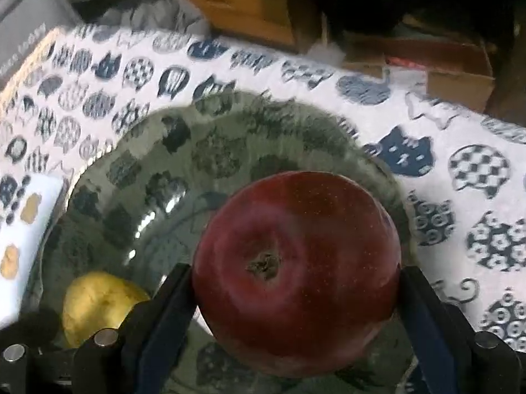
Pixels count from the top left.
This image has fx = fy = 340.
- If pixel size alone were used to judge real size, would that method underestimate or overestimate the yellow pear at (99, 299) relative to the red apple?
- underestimate
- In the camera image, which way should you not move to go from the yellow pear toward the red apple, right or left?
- left
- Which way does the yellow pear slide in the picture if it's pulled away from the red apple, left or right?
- left
